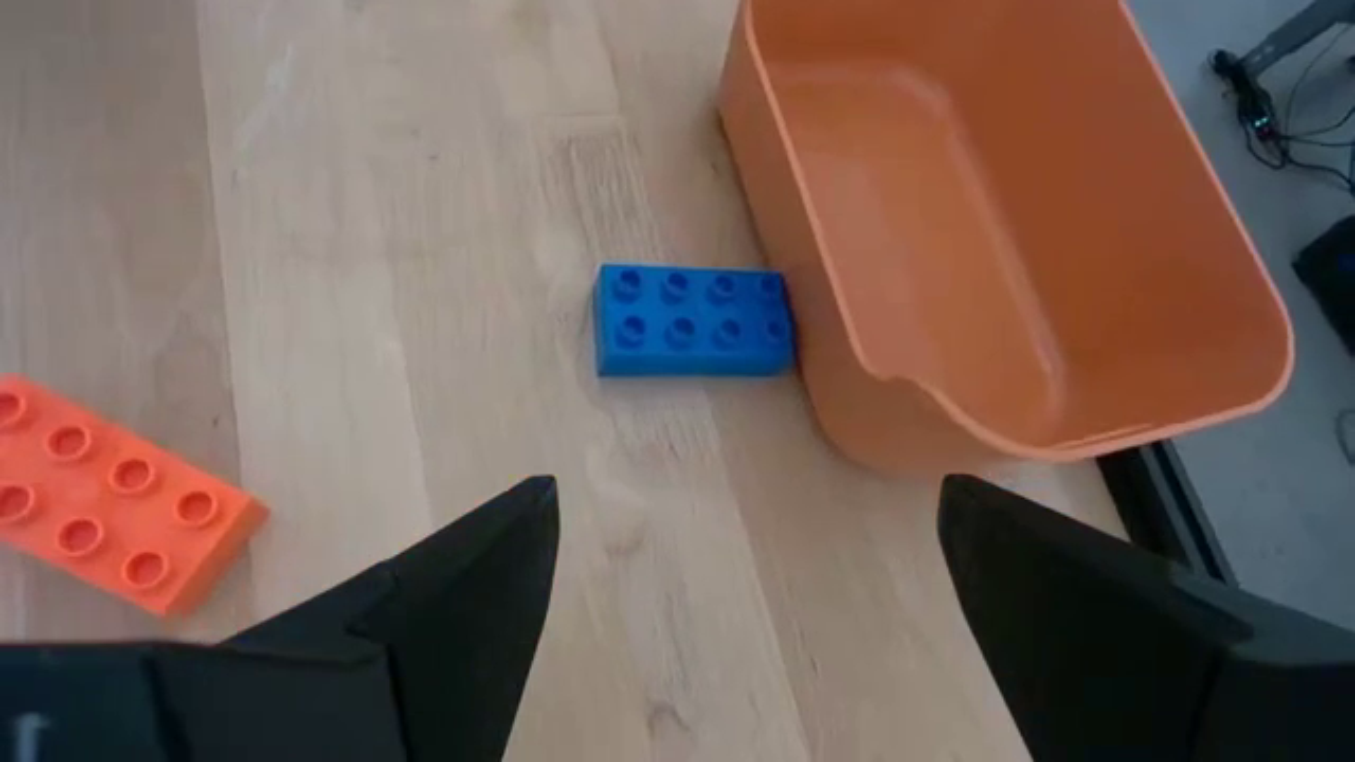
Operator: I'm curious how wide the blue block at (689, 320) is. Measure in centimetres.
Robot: roughly 3.4cm
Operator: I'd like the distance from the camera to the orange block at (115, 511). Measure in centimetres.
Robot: 15.7cm.
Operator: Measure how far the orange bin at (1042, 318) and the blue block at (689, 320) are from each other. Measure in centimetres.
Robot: Approximately 16.0cm.
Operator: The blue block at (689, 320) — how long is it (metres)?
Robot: 0.064m or so.
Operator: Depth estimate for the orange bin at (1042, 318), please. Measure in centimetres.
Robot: The depth is 28.1cm.
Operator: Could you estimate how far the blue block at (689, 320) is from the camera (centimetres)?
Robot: 21.6cm or so.
